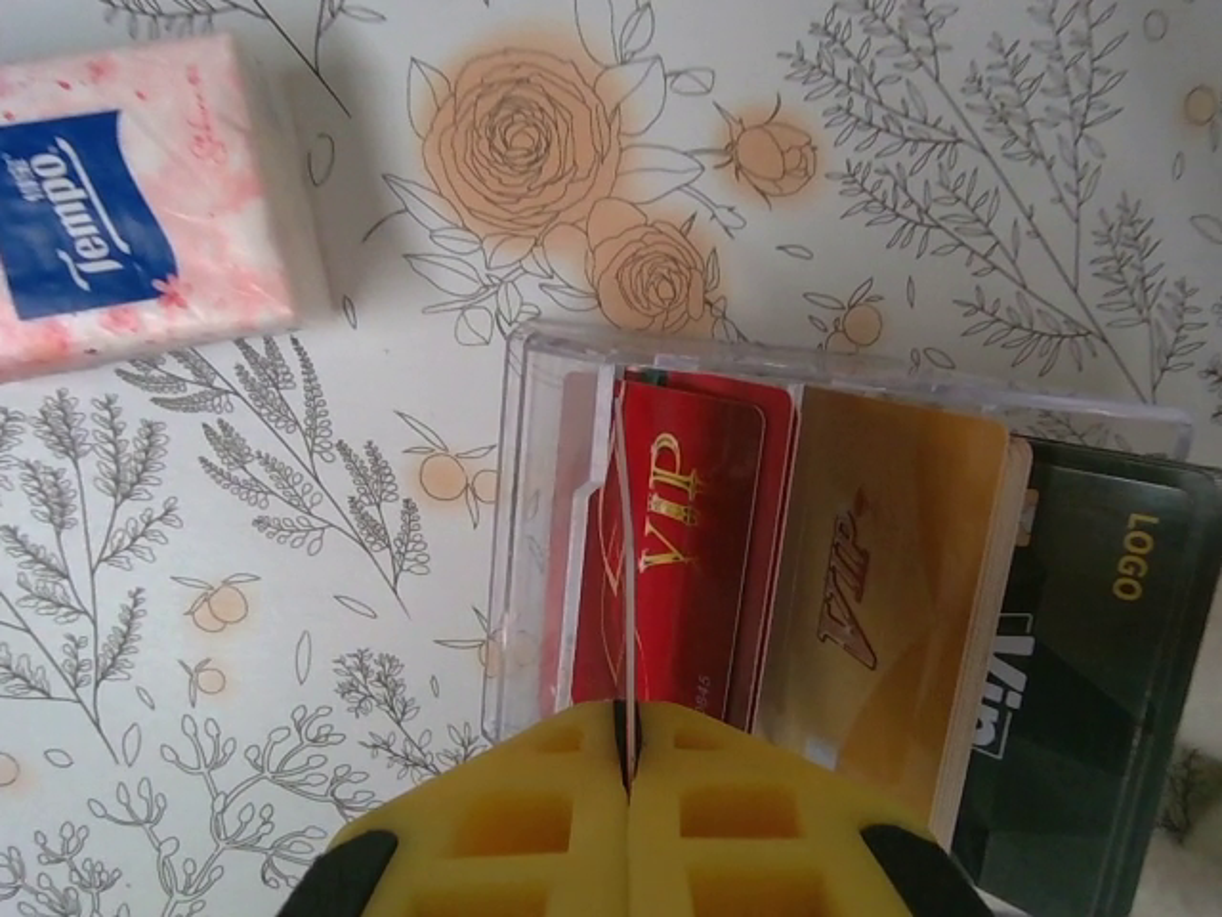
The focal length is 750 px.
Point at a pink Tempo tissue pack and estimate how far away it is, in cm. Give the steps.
Pixel: (159, 224)
Edges: (112, 52), (166, 349)
Size in the image = √((166 − 112)² + (349 − 52)²) = 302 px
Actual size ≈ 5.2 cm
Distance = focal length × actual size / size in the image = 750 × 5.2 / 302 = 12.9 cm
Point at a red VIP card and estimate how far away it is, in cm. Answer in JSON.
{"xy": [694, 447], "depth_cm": 14.1}
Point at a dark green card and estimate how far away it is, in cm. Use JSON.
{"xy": [1114, 577], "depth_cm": 12.8}
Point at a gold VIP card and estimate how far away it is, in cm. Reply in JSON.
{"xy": [905, 501], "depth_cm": 13.2}
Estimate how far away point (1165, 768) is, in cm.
13.0
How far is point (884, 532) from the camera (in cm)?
13.5
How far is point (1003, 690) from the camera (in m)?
0.14
